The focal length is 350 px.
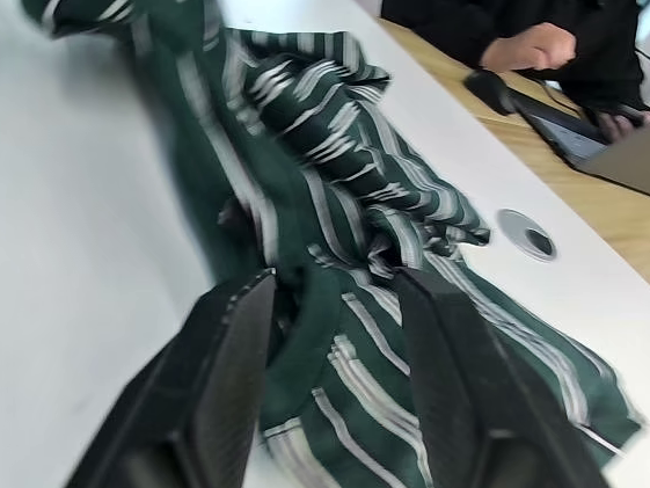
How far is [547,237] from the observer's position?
0.34 meters

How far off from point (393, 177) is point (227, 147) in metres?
0.10

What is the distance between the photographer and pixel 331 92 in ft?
0.80

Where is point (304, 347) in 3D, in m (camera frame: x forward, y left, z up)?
(0.137, 0.008, -0.041)

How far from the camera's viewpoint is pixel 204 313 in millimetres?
70

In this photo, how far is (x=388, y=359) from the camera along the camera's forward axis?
0.486 feet

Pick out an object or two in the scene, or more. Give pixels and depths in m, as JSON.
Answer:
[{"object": "T-shirt", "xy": [331, 208], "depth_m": 0.202}]

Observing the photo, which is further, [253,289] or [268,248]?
[268,248]

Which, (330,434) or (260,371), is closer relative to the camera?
(260,371)

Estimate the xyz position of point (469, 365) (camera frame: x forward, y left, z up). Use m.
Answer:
(0.059, -0.025, -0.021)

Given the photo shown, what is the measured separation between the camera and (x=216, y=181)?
18.3cm

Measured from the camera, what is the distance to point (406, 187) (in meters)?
0.23

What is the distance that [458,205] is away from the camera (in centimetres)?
25.1

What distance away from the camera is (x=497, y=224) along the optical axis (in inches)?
12.29

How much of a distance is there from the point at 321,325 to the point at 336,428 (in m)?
0.04

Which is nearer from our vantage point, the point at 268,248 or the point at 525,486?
the point at 525,486

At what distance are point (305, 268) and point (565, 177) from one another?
1.630ft

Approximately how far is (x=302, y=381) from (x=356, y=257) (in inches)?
3.25
